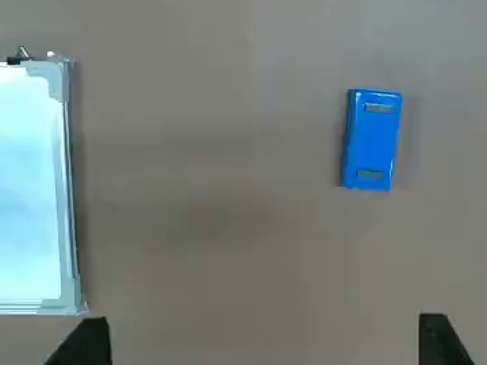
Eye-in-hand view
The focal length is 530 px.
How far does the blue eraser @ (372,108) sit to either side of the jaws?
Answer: Right: 3.4 inches.
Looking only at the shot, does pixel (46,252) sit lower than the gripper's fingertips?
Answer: No.
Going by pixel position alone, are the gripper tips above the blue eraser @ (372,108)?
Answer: No.
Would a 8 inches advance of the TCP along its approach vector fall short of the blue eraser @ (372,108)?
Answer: Yes.
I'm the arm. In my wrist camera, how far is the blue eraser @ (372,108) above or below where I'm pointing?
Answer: Up: 1.4 inches.
